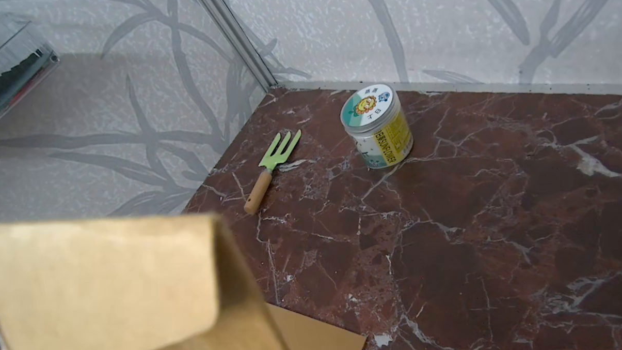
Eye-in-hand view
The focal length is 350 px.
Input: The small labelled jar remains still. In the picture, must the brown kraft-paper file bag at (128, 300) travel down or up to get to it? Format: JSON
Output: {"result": "up"}
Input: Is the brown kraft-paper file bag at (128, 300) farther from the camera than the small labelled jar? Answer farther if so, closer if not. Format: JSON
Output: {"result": "closer"}
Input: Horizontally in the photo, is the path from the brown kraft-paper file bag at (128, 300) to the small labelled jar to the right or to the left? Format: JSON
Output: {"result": "right"}
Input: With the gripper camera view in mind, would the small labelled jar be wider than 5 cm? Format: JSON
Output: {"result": true}
